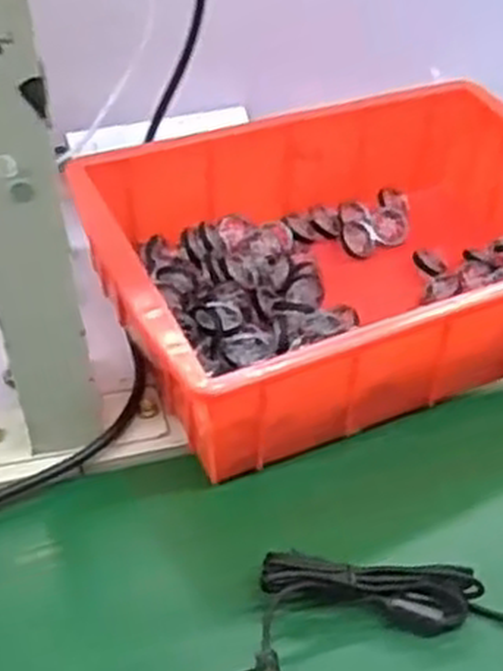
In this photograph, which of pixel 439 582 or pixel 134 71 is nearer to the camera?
pixel 439 582

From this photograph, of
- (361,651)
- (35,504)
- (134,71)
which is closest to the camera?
(361,651)

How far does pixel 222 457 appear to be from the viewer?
469mm

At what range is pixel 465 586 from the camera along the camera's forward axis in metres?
0.42

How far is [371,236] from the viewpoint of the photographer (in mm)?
621

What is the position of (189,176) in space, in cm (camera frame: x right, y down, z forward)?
(-3.7, -9.8, 59.0)

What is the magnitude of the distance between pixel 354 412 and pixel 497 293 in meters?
0.10

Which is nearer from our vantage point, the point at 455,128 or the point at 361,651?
the point at 361,651

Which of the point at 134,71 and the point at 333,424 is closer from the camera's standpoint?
the point at 333,424

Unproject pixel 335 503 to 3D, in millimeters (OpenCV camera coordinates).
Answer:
(47, 95, 515)

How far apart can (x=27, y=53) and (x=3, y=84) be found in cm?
1.5

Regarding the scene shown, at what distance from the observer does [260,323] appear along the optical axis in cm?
54.8

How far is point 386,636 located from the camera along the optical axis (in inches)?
16.82

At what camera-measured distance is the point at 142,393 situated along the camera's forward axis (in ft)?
1.73

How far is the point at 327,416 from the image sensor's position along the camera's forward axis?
19.10 inches

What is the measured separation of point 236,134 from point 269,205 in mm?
56

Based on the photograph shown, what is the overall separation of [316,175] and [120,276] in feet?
0.62

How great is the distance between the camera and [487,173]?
63.7cm

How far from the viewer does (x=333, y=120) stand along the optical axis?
60.8cm

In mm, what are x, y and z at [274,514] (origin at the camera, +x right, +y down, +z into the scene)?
(13, 99, 505)

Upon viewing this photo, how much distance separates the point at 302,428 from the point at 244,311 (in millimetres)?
93

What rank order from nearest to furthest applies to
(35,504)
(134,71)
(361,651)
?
(361,651) → (35,504) → (134,71)
